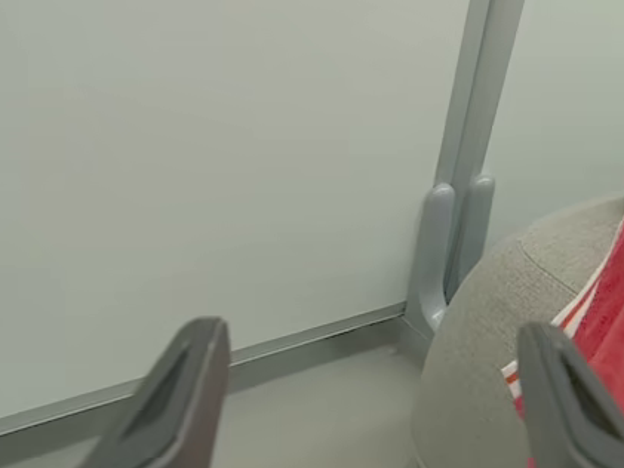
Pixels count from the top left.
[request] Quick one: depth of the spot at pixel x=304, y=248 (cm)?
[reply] 76.1 centimeters
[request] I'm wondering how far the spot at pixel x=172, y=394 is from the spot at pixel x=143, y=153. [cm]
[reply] 54.9 centimeters
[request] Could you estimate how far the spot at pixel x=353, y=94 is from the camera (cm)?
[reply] 70.7 centimeters
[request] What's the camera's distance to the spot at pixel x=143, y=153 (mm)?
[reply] 616 millimeters
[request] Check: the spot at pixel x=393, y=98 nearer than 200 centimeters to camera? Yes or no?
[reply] yes
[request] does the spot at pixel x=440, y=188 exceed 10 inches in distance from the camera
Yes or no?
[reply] yes
